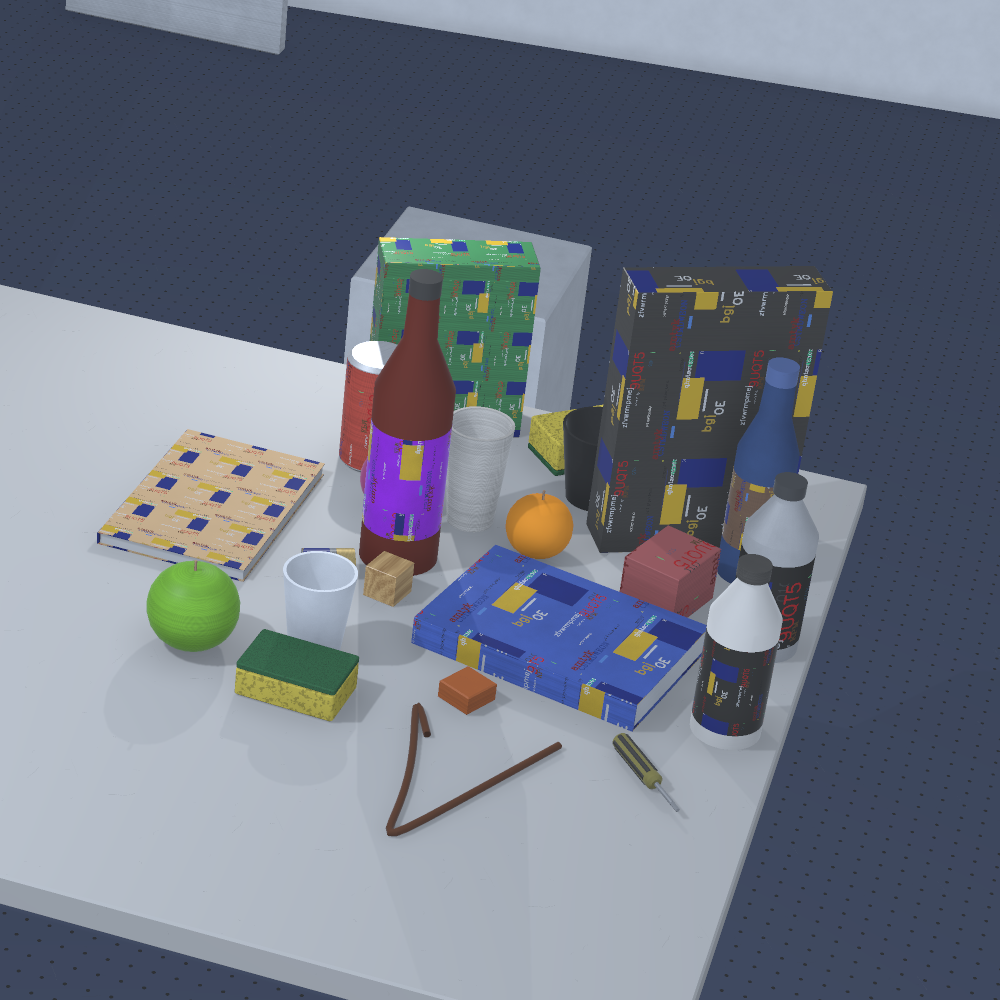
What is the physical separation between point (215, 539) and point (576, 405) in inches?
82.58

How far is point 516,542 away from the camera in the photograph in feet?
8.511

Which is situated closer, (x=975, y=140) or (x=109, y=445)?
(x=109, y=445)

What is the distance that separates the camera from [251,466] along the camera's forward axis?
268.4cm

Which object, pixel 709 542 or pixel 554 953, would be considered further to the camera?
pixel 709 542

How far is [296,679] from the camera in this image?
2.343m

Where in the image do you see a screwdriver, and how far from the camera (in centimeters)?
(640,765), 232.3 centimeters

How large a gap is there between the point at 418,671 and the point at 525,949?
381 mm

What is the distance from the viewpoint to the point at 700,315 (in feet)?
8.265

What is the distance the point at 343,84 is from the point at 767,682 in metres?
3.549

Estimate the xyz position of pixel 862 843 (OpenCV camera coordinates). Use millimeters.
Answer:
(491, 466, 3646)

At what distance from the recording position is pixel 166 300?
478.1 centimetres

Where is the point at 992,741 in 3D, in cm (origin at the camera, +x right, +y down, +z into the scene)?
(71.1, 34.9, 388.4)

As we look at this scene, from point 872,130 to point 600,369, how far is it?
1359 mm

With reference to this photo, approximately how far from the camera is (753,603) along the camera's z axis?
231.7 cm

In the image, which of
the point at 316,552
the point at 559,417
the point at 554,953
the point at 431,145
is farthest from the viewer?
the point at 431,145

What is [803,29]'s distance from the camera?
19.351ft

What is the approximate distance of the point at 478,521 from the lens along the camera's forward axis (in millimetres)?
2640
